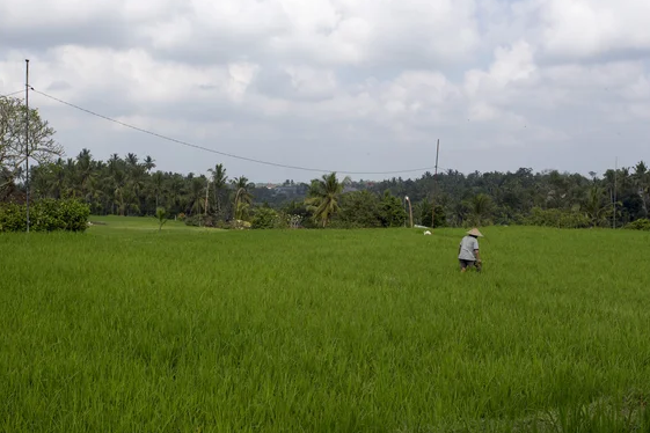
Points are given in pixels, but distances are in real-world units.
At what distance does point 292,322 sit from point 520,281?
5.52 m

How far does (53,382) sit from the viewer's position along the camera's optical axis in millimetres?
3305

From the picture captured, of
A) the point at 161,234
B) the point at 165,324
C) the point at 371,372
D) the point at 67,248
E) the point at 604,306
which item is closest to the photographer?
the point at 371,372

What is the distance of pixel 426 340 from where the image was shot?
15.4 feet

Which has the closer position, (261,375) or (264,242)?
(261,375)

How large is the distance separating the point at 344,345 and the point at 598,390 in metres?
1.98

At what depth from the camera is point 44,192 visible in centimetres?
5703

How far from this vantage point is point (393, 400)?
3.08 meters

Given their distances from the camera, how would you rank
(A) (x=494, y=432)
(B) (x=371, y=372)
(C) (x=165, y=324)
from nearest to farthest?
(A) (x=494, y=432) → (B) (x=371, y=372) → (C) (x=165, y=324)

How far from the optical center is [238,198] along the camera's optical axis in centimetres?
5155

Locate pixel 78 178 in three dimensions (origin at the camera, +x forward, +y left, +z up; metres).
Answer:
(57.58, 28.66, 4.37)

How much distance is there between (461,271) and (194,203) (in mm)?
53390

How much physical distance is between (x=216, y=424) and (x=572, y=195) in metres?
65.9

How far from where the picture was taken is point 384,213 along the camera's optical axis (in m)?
42.9

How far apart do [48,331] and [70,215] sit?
15365 mm

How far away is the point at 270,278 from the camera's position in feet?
28.0

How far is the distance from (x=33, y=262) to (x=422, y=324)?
7799mm

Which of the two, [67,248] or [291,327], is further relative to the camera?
[67,248]

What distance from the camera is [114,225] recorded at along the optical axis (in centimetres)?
4370

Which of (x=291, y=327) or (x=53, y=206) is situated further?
(x=53, y=206)

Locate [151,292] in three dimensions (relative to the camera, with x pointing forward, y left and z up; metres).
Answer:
(6.76, 2.37, -1.04)

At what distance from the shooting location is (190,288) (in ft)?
23.4

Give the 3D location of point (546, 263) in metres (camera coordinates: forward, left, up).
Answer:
(12.28, -5.51, -1.17)
